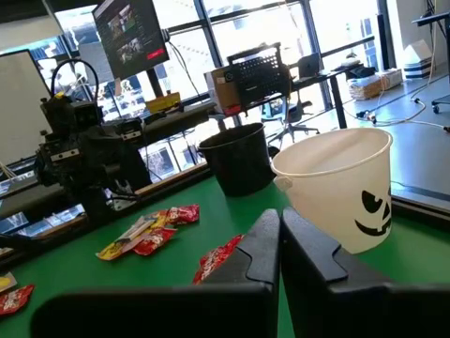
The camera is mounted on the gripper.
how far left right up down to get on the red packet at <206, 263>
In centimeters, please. 7.4 centimeters left, 20.8 centimeters down
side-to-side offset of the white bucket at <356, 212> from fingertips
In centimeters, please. 10.4 centimeters right
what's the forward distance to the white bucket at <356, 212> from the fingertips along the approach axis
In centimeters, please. 20.4 centimeters
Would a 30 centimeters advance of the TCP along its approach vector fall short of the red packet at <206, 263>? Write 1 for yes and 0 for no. 0
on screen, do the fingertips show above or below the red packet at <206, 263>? above
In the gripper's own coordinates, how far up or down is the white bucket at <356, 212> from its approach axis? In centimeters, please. 10.7 centimeters down
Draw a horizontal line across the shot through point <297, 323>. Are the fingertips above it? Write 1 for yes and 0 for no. 1
